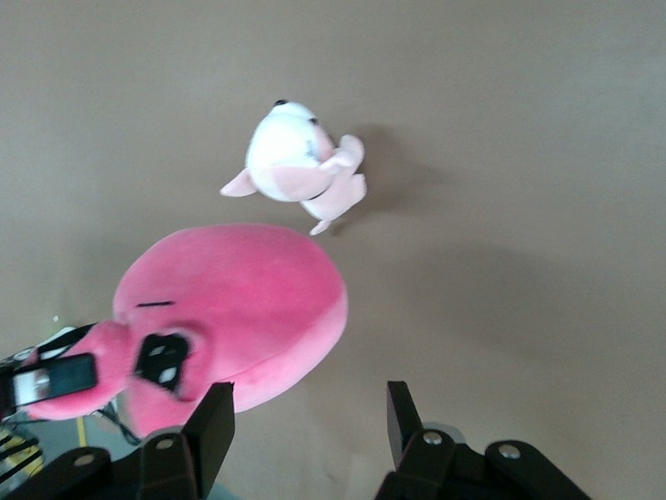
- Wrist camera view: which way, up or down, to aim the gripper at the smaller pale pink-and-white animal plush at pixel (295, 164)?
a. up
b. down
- a.
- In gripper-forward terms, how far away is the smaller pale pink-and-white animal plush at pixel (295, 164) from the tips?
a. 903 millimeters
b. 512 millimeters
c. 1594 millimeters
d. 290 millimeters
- d.
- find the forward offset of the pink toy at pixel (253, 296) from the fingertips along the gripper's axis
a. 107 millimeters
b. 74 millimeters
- a.
